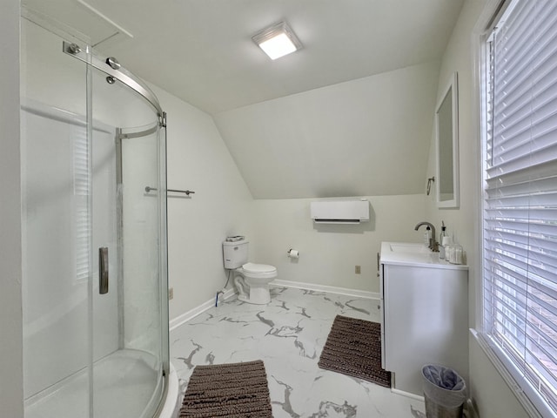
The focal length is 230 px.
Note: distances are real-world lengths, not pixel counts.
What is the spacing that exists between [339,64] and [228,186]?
6.30 ft

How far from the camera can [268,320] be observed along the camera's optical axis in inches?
93.4

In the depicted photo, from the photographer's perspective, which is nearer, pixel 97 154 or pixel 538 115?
pixel 538 115

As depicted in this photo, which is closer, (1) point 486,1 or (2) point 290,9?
(1) point 486,1

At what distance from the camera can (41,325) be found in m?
1.34

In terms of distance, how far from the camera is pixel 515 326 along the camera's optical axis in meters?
0.90

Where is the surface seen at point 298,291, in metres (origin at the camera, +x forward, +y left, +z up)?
(3.22, -0.28, -1.14)

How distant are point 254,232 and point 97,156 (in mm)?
2409

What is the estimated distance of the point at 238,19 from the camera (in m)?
1.42

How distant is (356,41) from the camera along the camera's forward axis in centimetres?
161

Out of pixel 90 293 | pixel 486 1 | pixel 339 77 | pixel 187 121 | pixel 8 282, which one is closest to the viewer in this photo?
pixel 8 282

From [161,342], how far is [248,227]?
7.11 ft

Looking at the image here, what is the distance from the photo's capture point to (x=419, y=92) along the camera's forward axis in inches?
81.4

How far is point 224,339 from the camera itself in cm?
204

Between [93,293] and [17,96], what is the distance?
54.6 inches

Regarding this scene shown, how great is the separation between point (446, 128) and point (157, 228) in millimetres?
2207

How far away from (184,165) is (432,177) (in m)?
2.47

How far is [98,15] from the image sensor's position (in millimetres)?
1373

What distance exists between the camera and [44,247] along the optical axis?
1361 mm

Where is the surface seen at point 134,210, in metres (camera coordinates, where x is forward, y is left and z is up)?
(1.60, 0.99, -0.01)

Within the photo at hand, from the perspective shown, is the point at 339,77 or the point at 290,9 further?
the point at 339,77

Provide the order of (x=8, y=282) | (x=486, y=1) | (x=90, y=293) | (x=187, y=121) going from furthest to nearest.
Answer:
(x=187, y=121), (x=90, y=293), (x=486, y=1), (x=8, y=282)

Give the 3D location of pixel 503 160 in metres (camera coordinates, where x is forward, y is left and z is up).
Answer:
(1.00, -0.96, 0.21)
